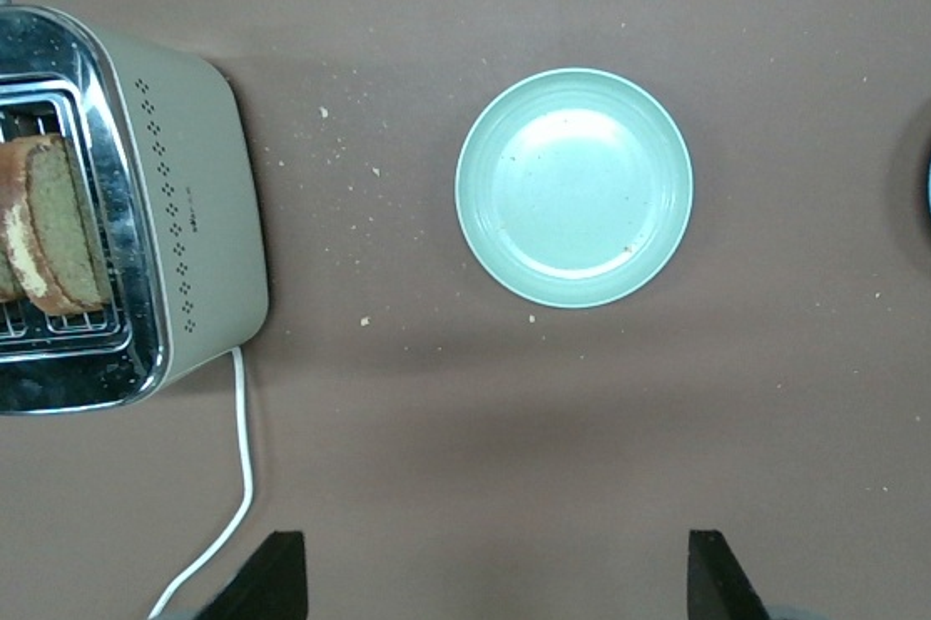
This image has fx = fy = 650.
(1) Is the bread slice @ (57,266) inside a full-height crop that spans from the image's right edge to the gripper?
Solution: no
(2) Pushing the toaster @ (146,112) from its left side in the image, would it travel toward the middle or the edge of the photo?
Solution: the middle
(3) Would cropping away the right half of this picture keep the toaster @ (146,112) in view?
Solution: yes
